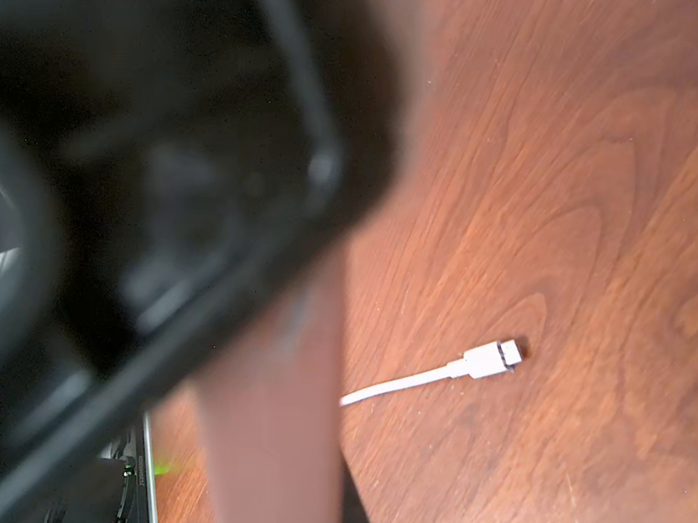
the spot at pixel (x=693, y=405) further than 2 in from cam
Yes
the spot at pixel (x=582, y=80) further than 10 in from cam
No
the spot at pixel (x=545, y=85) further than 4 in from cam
Yes
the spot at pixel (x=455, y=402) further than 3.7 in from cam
Yes
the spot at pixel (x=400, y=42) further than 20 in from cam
No
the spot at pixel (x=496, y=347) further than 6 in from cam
Yes
